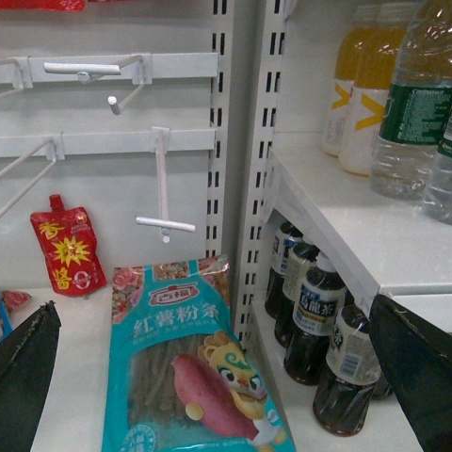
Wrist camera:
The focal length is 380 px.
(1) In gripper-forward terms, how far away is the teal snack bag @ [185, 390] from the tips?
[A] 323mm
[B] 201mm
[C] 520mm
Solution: B
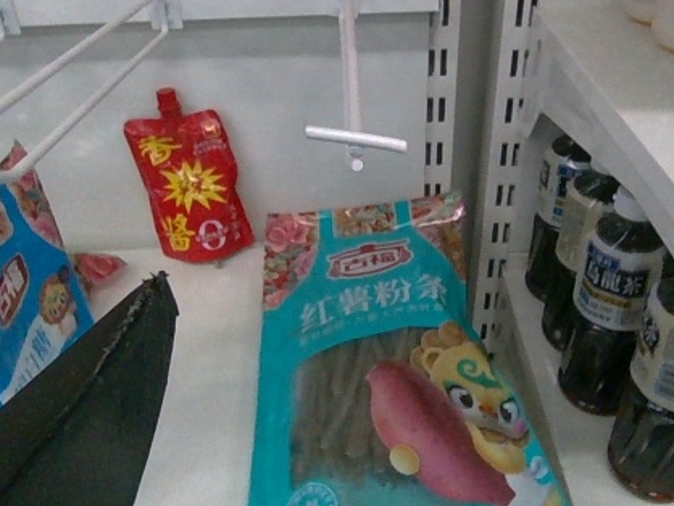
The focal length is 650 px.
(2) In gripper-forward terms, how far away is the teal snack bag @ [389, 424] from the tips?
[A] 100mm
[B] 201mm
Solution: B
